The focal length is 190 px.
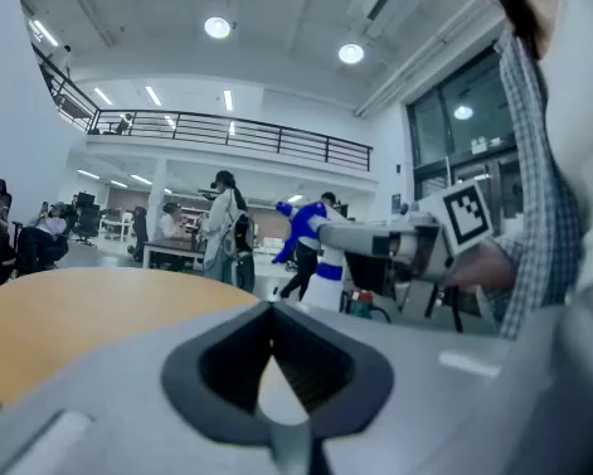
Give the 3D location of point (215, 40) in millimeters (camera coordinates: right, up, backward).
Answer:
(-1777, 4791, -2879)

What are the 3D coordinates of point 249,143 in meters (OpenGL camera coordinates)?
(-0.992, 2.094, -3.776)

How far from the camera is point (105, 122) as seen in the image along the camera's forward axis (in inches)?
101.41

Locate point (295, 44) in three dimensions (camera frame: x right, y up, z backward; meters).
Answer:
(0.185, 4.528, -3.190)

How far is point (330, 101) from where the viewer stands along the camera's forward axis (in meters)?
4.179

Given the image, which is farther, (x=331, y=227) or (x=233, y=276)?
(x=233, y=276)

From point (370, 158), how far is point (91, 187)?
838.0 cm

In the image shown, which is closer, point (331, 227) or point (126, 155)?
point (331, 227)

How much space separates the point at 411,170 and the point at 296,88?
3301 mm

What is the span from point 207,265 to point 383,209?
13.245 feet

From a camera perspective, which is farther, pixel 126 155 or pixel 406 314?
pixel 126 155

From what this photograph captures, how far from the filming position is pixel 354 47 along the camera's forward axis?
8.229ft

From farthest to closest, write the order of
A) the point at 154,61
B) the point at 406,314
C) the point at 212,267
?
the point at 154,61 > the point at 212,267 > the point at 406,314

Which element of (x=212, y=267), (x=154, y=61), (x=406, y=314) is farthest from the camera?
(x=154, y=61)

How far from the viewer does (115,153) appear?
262.2 cm

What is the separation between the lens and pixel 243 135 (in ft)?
12.300

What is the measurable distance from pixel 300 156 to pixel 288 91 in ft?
6.031

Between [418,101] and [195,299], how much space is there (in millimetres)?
5454

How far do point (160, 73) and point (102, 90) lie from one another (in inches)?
118.99

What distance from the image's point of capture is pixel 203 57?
2.956 meters

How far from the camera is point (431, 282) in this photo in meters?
0.180

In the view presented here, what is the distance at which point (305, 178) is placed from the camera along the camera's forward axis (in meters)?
4.055

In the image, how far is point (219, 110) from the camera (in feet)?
16.782
